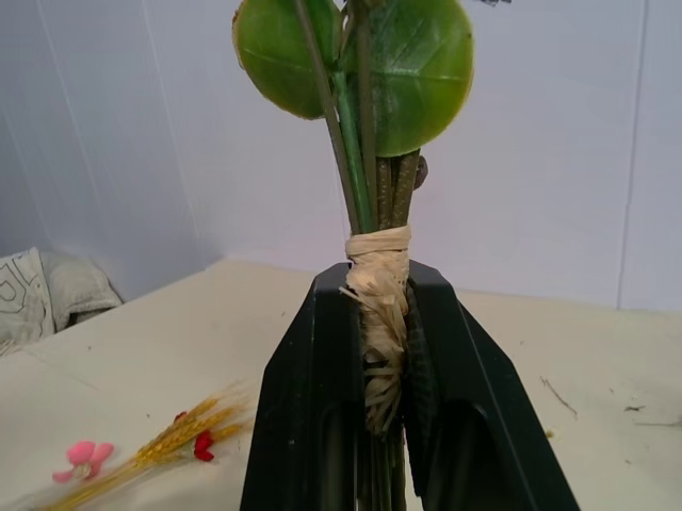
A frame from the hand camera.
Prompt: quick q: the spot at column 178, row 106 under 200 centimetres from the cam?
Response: yep

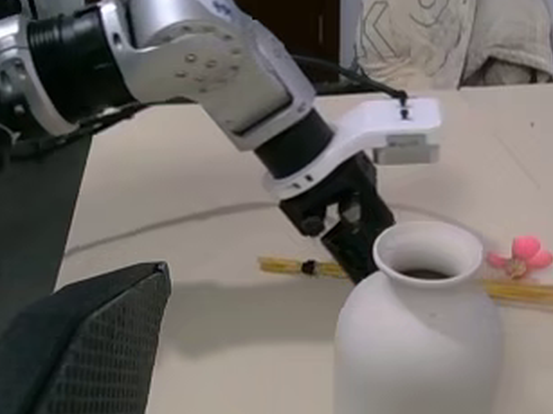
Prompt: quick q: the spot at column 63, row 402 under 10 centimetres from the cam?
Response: yep

